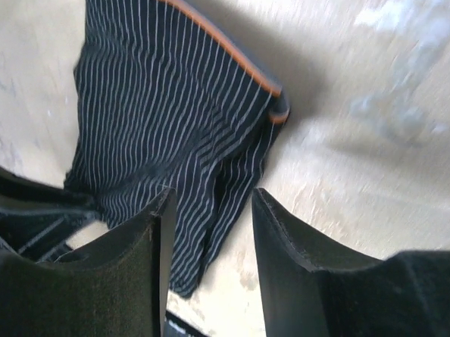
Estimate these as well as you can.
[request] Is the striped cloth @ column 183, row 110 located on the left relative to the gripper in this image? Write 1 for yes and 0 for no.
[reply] 1
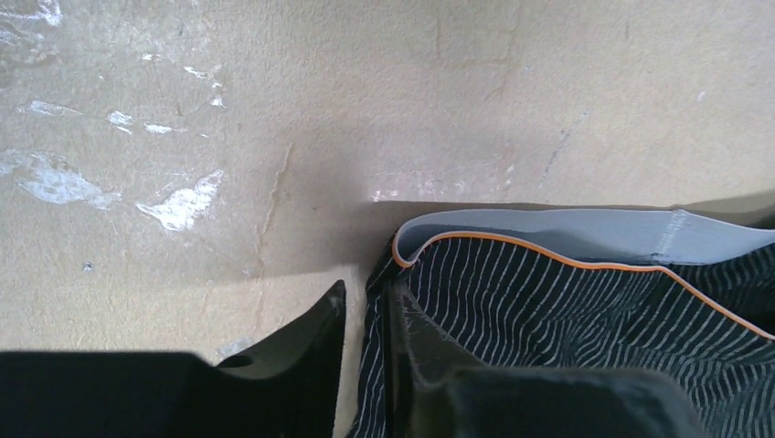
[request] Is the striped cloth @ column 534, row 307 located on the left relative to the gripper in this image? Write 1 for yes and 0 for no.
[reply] 0
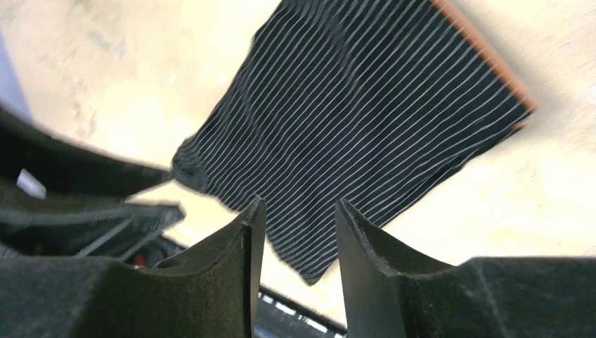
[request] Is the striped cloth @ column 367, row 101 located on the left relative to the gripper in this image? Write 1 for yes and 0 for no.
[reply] 0
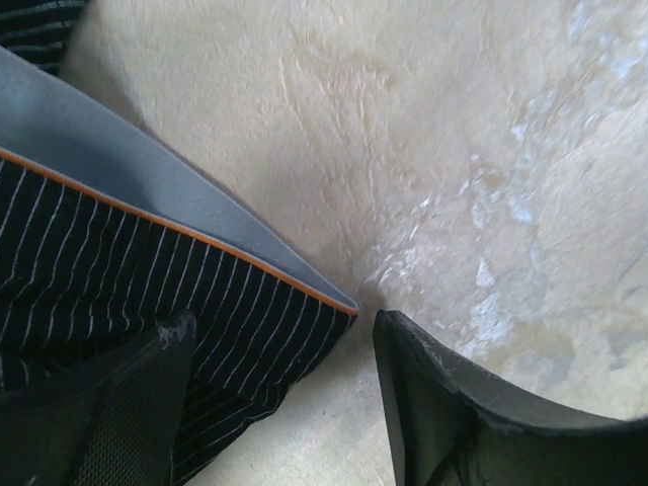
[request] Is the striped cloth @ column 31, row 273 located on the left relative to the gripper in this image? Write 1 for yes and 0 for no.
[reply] 1
